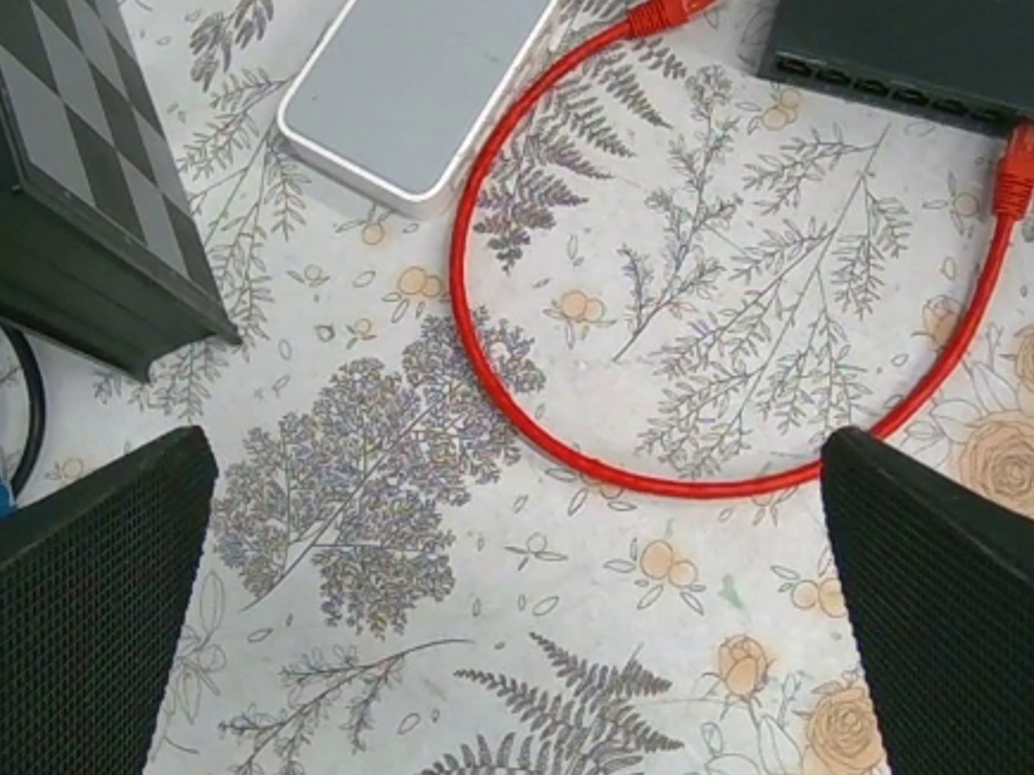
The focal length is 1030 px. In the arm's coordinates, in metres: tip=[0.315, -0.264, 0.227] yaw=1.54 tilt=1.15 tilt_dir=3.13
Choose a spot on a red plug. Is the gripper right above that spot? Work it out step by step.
Red plug: pixel (1016, 179)
Where the gripper would land: (553, 535)
Gap right in the image ≈ 0.165 m
Gap up in the image ≈ 0.122 m
Image right, in the arm's axes = (cos(yaw), sin(yaw)) = (cos(1.54), sin(1.54)) = (0.031, 1.000)
Image up, in the arm's axes = (-sin(yaw), cos(yaw)) = (-1.000, 0.031)
Move = gap right × image right + gap up × image up = 0.165 × (0.031, 1.000) + 0.122 × (-1.000, 0.031) = (-0.117, 0.169) m
New position = tip + move = (0.315, -0.264) + (-0.117, 0.169) = (0.198, -0.095) m
Length of the move = √((-0.117)² + 0.169²) = 0.206 m
Lined up (within 0.02 m)? 0.206 ≥ 0.02, so no
